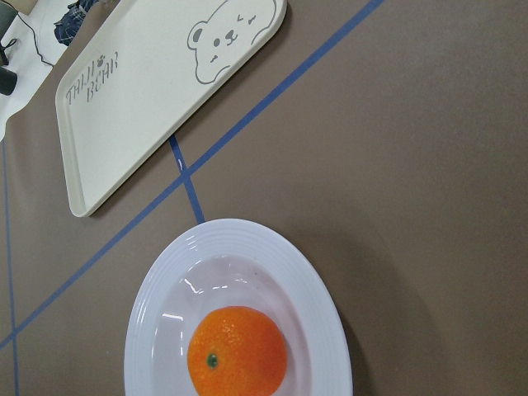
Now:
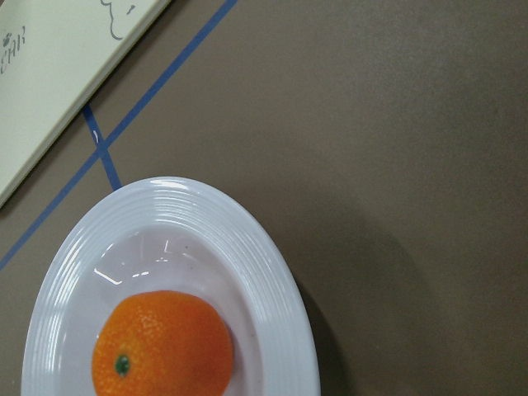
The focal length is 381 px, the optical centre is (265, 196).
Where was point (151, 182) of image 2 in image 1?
[232, 222]
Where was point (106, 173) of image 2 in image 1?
[188, 197]
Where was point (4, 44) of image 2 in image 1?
[98, 65]
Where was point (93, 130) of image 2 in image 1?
[178, 159]
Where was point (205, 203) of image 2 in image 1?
[274, 246]
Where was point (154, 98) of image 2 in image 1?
[231, 141]
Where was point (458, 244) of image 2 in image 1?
[463, 304]
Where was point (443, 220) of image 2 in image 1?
[454, 284]
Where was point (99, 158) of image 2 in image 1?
[182, 183]
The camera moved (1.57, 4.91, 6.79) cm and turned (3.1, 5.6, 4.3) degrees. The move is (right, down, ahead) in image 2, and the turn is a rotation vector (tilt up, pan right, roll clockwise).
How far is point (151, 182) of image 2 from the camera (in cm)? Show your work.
Same point in image 1: (232, 222)
Lens distortion: small
Corrected for the turn = (232, 222) rotated by (-3.1, -5.6, -4.3) degrees = (197, 247)
Parallax in y = 247 − 182 = 65 px
Pixels from centre = 247 − 196 = 51 px
Depth = (focal length × move down − pixels from centre × move ahead) ÷ parallax = (381 × 4.91 − 51 × 6.79) ÷ 65 = (1870.71 − 346.29) ÷ 65 = 1524.42 ÷ 65 = 23.5 cm
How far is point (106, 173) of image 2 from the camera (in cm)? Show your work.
Same point in image 1: (188, 197)
Lens distortion: small
Corrected for the turn = (188, 197) rotated by (-3.1, -5.6, -4.3) degrees = (149, 225)
Parallax in y = 225 − 173 = 52 px
Pixels from centre = 225 − 196 = 29 px
Depth = (focal length × move down − pixels from centre × move ahead) ÷ parallax = (381 × 4.91 − 29 × 6.79) ÷ 52 = (1870.71 − 196.91) ÷ 52 = 1673.8 ÷ 52 = 32.2 cm
